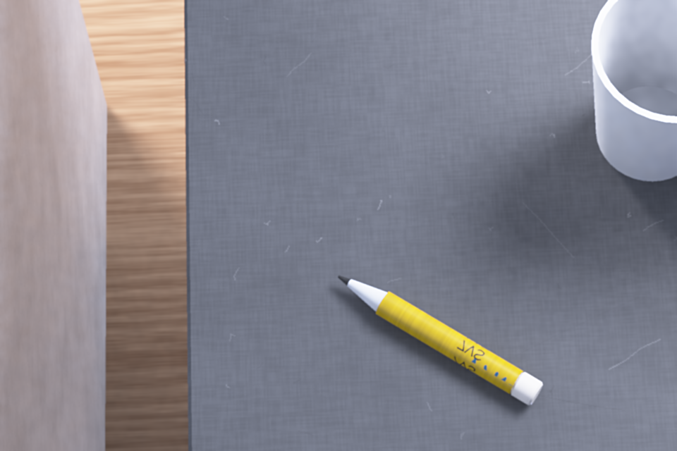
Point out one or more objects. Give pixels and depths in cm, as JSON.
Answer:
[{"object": "marker", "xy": [448, 342], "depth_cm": 109.0}]

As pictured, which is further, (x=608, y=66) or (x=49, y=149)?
(x=49, y=149)

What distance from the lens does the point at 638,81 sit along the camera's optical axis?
114.7cm

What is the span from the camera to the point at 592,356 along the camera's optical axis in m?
1.10

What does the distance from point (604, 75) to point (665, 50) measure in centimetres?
8.7

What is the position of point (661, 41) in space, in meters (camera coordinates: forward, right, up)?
(1.115, 0.169, 0.096)

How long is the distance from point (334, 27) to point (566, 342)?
21.9 centimetres

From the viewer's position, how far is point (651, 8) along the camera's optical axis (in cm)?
108.8

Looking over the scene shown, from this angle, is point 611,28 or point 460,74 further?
point 460,74

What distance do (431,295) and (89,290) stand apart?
82.4 cm

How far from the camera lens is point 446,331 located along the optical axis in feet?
3.58

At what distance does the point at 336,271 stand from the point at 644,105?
0.19m

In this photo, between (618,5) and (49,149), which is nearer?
(618,5)

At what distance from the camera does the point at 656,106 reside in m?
1.15

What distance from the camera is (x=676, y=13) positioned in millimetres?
1091

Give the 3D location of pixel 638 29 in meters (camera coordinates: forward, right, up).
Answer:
(1.102, 0.155, 0.101)

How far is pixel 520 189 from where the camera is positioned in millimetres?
1136

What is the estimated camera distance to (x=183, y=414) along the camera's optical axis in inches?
78.00
